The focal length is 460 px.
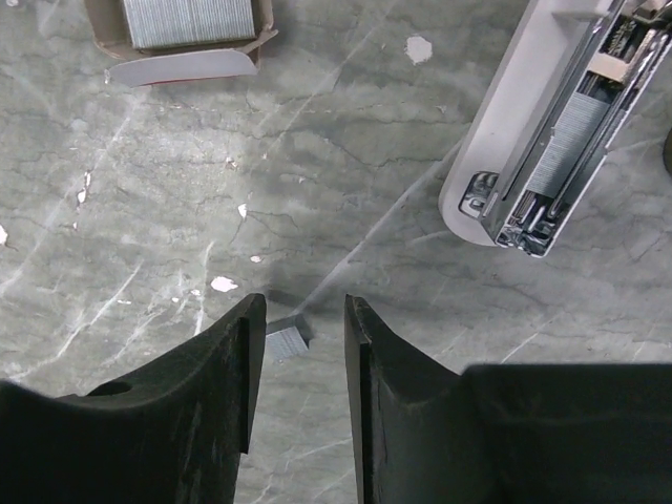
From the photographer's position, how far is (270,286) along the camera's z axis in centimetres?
15.6

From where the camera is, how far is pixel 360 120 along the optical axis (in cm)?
13.0

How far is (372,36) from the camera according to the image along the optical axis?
119mm

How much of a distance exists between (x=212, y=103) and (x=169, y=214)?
38 millimetres

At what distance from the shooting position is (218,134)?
130 millimetres

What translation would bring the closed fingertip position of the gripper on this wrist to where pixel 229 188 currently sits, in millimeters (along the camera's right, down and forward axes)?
(-22, -37, -11)

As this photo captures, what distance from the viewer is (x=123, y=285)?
6.04 inches

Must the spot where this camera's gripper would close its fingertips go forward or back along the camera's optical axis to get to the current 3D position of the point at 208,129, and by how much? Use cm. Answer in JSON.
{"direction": "back", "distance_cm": 2.0}

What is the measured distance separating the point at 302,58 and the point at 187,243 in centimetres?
6.8

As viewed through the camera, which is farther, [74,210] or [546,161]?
[74,210]

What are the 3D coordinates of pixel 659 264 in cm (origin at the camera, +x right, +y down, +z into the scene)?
(11.0, 0.4, 15.7)

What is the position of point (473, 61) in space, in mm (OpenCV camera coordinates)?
(37, -51, 123)

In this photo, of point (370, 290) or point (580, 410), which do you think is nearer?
point (580, 410)

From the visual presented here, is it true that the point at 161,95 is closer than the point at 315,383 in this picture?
Yes

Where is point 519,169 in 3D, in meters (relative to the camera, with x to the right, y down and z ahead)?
(0.044, -0.020, 0.110)

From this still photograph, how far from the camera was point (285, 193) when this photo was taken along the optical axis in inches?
5.50

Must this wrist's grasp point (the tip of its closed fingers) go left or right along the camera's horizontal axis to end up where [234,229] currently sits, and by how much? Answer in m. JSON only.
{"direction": "left", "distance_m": 0.022}

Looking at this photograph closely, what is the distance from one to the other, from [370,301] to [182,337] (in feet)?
0.23

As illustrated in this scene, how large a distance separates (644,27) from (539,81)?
25 millimetres

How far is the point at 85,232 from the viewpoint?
0.14 meters

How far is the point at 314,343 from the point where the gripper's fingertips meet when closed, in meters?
0.03

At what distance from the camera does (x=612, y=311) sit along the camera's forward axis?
16.6 centimetres

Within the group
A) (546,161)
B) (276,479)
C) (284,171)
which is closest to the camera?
(546,161)

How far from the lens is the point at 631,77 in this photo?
0.10m

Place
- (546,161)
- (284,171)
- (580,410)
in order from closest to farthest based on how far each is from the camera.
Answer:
1. (580,410)
2. (546,161)
3. (284,171)

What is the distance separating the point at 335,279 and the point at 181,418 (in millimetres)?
95

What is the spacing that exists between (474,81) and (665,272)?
9.8 cm
